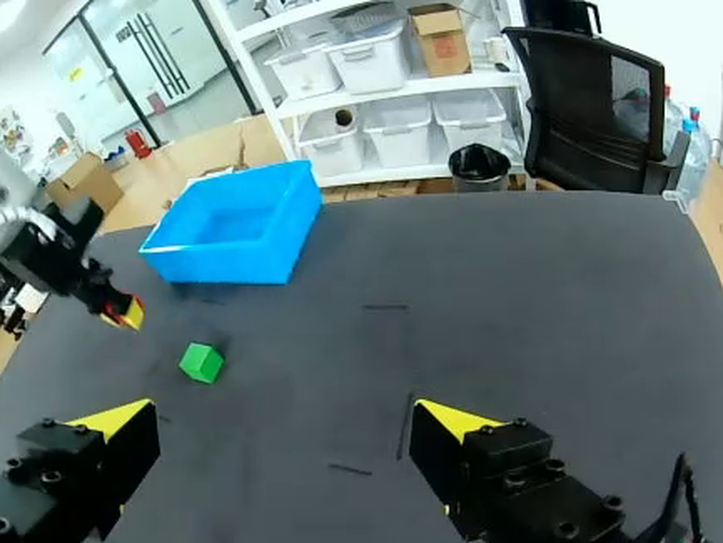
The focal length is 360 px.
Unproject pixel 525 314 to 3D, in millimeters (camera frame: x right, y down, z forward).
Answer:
(153, 38, 301)

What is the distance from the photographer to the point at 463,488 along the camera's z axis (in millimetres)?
73

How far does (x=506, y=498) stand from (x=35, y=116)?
489.6 centimetres

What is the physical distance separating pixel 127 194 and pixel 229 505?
3376 mm

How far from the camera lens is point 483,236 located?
38.1 centimetres

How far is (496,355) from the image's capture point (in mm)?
283

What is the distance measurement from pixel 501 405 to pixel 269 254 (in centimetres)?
27.4

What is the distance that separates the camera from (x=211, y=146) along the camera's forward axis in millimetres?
2837

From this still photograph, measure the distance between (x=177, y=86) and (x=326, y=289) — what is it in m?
3.883

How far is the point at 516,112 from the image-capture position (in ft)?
4.760

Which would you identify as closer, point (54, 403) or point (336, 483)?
point (336, 483)

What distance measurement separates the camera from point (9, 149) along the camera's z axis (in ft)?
7.395

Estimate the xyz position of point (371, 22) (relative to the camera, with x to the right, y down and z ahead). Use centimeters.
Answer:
(9.1, -103.5, 121.2)

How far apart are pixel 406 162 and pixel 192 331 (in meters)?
1.353

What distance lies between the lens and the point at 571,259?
32.5cm

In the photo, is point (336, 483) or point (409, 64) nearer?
point (336, 483)

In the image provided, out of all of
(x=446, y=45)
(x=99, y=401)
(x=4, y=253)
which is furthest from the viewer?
(x=446, y=45)

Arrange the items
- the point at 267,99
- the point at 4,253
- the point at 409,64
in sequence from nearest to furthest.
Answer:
the point at 4,253
the point at 409,64
the point at 267,99

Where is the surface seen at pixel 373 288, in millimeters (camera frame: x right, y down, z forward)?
(12, 17, 371)

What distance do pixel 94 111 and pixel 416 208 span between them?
4.604m

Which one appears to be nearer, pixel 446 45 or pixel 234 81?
pixel 446 45

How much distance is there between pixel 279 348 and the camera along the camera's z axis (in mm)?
347

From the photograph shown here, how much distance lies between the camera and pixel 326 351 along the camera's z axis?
0.331m
